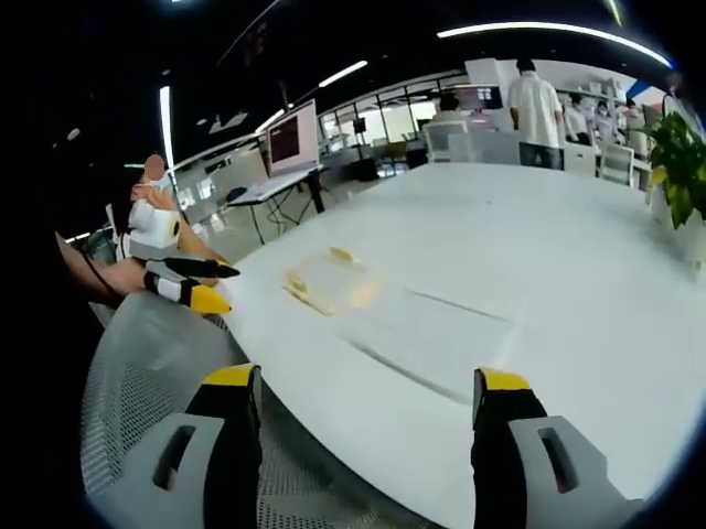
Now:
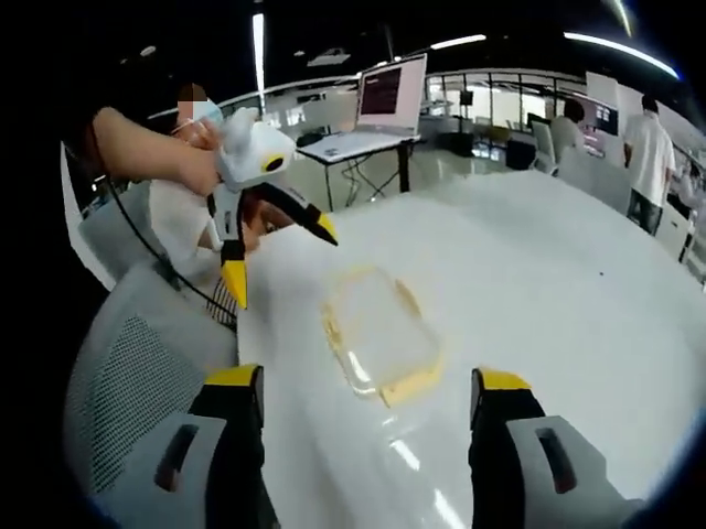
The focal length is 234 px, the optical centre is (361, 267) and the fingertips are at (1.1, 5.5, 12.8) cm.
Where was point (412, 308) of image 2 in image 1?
[346, 259]
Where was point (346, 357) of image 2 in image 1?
[312, 300]
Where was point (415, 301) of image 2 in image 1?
[347, 254]
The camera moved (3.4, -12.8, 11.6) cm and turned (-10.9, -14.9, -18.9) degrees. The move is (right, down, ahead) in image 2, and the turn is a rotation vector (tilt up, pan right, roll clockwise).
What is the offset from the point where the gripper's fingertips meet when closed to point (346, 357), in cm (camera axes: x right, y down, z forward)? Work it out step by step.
In image 1: (312, 300)
Lens distortion: small
Without the rotation = (312, 300) rotated by (10.9, 14.9, 18.9) degrees = (372, 248)
Shift in y = 248 - 357 = -109 px
Pixels from centre = 248 - 267 = -19 px
Depth = (focal length · move down - pixels from centre · move ahead) / shift = (234 · (-12.8) - (-19) · 11.6) / (-109) = (-2995.2 - (-220.4)) / (-109) = -2774.8 / (-109) = 25.5 cm
Right of the camera ≈ -1.7 cm
Down from the camera ≈ 10.4 cm
From the fingertips = (right, down, depth) - fingertips = (-1.7, 10.4, 25.5) - (1.1, 5.5, 12.8) = (-2.8, 4.9, 12.7) cm
Between the fingers? no
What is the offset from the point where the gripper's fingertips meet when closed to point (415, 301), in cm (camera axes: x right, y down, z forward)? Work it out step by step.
In image 1: (347, 254)
Lens distortion: small
Without the rotation = (347, 254) rotated by (10.9, 14.9, 18.9) degrees = (421, 214)
Shift in y = 214 - 301 = -87 px
Pixels from centre = 214 - 267 = -53 px
Depth = (focal length · move down - pixels from centre · move ahead) / shift = (234 · (-12.8) - (-53) · 11.6) / (-87) = (-2995.2 - (-614.8)) / (-87) = -2380.4 / (-87) = 27.4 cm
Right of the camera ≈ 6.5 cm
Down from the camera ≈ 4.1 cm
From the fingertips = (right, down, depth) - fingertips = (6.5, 4.1, 27.4) - (1.1, 5.5, 12.8) = (5.4, -1.4, 14.6) cm
Between the fingers? no
